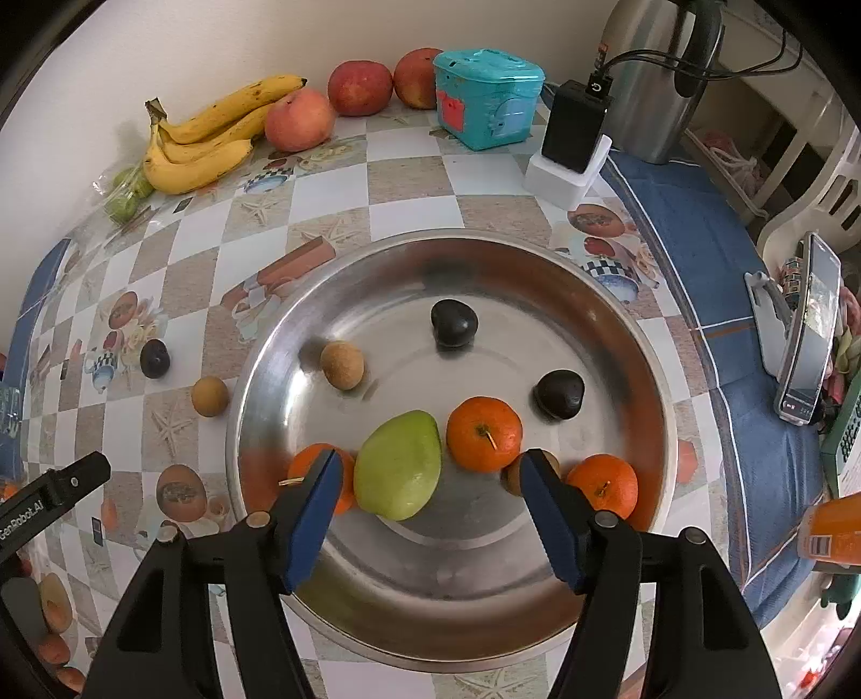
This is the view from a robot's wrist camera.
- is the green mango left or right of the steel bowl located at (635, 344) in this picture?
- left
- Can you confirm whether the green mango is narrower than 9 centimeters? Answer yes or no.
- yes
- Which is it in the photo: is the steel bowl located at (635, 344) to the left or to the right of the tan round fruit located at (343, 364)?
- right
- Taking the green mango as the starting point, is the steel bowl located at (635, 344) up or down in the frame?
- up
